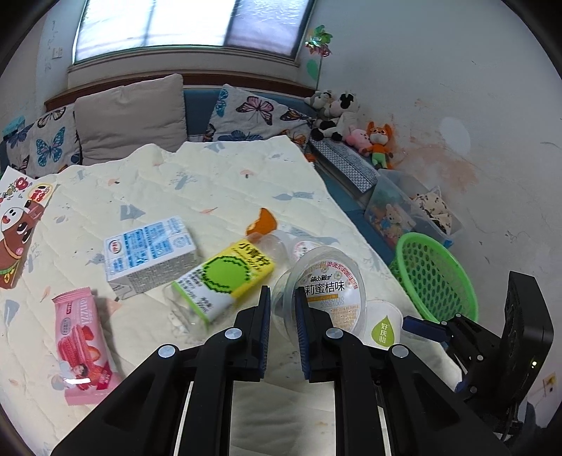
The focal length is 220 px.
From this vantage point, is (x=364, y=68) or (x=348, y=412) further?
(x=364, y=68)

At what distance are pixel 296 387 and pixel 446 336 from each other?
16.1cm

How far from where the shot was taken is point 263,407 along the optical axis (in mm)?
159

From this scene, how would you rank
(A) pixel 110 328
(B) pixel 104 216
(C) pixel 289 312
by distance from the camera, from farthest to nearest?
(B) pixel 104 216, (A) pixel 110 328, (C) pixel 289 312

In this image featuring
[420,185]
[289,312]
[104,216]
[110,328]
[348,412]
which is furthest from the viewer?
[420,185]

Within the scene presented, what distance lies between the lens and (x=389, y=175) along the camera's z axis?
90.7 centimetres

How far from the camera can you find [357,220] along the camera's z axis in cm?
97.8

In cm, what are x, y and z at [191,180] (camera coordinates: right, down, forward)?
(-16.4, -10.8, 36.9)

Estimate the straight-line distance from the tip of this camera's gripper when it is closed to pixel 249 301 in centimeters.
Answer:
11.6

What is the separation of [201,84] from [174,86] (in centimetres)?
39.6

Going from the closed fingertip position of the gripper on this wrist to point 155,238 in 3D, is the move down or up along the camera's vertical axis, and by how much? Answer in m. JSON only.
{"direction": "up", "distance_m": 0.035}

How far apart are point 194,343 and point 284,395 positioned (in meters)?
0.10

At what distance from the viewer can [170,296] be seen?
20.7 centimetres

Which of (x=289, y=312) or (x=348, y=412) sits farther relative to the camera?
(x=289, y=312)

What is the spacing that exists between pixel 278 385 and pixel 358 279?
0.14 meters

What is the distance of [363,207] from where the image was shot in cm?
105.0

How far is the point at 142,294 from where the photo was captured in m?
0.20

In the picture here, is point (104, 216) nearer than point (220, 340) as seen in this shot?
No

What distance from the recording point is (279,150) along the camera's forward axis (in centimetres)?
51.6

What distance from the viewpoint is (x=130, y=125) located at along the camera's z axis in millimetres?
722

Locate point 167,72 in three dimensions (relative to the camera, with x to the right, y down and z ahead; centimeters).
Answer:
(-81.6, -120.7, 105.2)

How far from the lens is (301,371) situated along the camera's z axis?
19.4cm

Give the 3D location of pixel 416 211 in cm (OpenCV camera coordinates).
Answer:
(54.4, -10.8, 73.6)

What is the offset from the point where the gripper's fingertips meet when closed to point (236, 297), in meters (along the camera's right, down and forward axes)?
(-0.040, 0.020, 0.064)

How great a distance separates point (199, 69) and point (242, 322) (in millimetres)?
1922

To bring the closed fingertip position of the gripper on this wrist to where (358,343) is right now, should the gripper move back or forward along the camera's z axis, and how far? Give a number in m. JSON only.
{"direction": "back", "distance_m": 0.061}

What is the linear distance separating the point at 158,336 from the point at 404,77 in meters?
1.45
